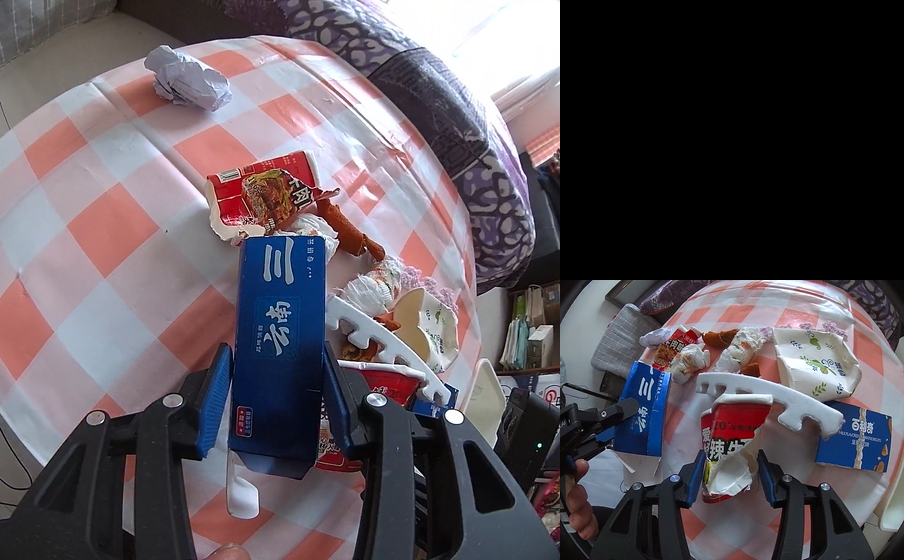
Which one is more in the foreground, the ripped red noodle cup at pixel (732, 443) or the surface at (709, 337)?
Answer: Closer: the ripped red noodle cup at pixel (732, 443)
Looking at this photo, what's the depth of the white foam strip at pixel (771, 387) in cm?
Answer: The white foam strip at pixel (771, 387) sits about 8.0 centimetres away.
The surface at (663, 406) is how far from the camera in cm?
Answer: The camera is 13.6 centimetres from the surface at (663, 406).
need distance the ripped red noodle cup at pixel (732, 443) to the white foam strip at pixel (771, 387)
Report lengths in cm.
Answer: Around 4.6 centimetres.
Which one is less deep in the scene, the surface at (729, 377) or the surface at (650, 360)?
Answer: The surface at (729, 377) sits closer.
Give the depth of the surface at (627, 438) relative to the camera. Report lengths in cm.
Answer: The surface at (627, 438) sits about 10.3 centimetres away.
